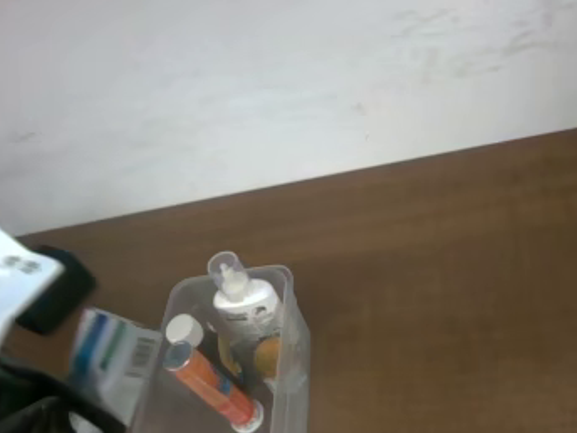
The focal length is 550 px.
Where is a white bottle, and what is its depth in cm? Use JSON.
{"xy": [245, 297], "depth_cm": 52.6}
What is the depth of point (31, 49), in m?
0.629
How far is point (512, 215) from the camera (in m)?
0.631
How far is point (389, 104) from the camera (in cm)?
67.5
